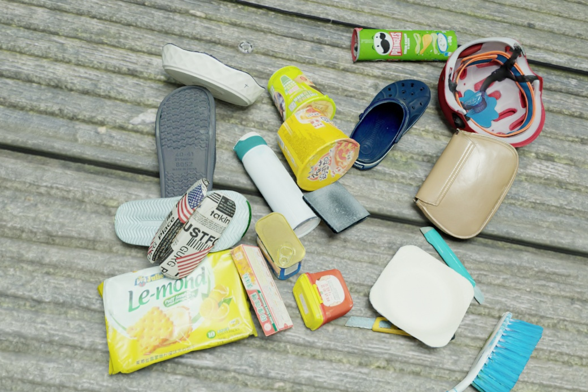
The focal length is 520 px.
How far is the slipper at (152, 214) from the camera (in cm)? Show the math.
Edge pixels: (113, 220), (251, 220)
True size across the line of sight ~ 24.0 cm
Apparent size = 251 - 113 = 138 px
Distance from the camera = focal length * true size / apparent size = 520 * 24.0 / 138 = 90.4 cm
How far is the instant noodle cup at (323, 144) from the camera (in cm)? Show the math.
Edge pixels: (282, 122), (341, 177)
True size across the line of sight ~ 15.5 cm
Apparent size = sqrt((341 - 282)**2 + (177 - 122)**2) = 81 px
Distance from the camera = focal length * true size / apparent size = 520 * 15.5 / 81 = 99.5 cm
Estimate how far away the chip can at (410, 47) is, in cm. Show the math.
Edge pixels: (350, 44), (457, 44)
True size across the line of sight ~ 24.2 cm
Apparent size = 457 - 350 = 107 px
Distance from the camera = focal length * true size / apparent size = 520 * 24.2 / 107 = 117.6 cm
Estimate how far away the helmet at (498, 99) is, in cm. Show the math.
Edge pixels: (512, 38), (512, 145)
True size across the line of sight ~ 22.7 cm
Apparent size = 145 - 38 = 107 px
Distance from the camera = focal length * true size / apparent size = 520 * 22.7 / 107 = 110.3 cm
